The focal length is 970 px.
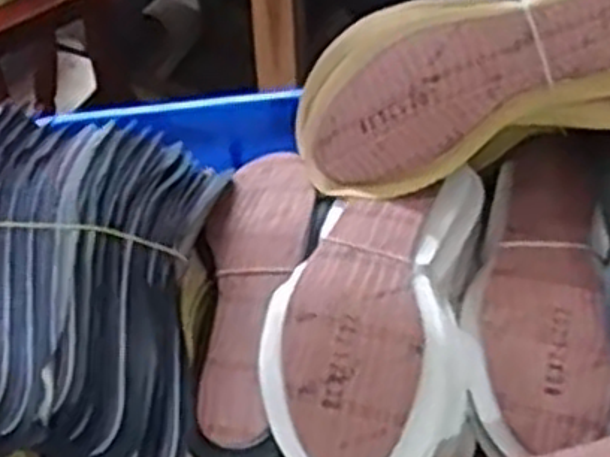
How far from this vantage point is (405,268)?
1.870 ft

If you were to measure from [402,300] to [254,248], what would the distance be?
0.117 meters

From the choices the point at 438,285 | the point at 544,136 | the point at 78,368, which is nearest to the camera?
the point at 78,368

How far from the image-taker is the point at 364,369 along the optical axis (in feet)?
1.773

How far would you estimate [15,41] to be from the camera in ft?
3.359

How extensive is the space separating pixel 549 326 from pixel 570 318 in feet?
0.044

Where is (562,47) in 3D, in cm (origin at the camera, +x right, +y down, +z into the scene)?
(15.6, -11.0, 60.1)

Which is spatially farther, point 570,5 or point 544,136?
point 544,136

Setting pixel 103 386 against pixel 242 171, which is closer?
pixel 103 386

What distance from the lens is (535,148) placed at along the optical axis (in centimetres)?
68.2

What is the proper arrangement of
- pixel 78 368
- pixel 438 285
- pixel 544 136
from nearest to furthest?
pixel 78 368, pixel 438 285, pixel 544 136

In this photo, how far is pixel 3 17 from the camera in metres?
1.038

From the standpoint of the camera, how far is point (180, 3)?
183.1 centimetres

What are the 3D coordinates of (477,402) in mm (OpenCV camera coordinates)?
(100, 101, 574)

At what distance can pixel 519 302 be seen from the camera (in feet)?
1.938

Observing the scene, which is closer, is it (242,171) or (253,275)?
(253,275)

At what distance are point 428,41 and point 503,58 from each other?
46 mm

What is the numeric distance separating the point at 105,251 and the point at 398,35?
0.229m

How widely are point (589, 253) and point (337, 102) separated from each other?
0.184m

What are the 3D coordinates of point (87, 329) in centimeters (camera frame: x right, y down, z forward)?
(-12.3, 5.7, 54.2)

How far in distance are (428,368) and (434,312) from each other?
35 millimetres

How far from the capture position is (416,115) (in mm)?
602

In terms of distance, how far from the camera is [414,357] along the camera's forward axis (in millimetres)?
538
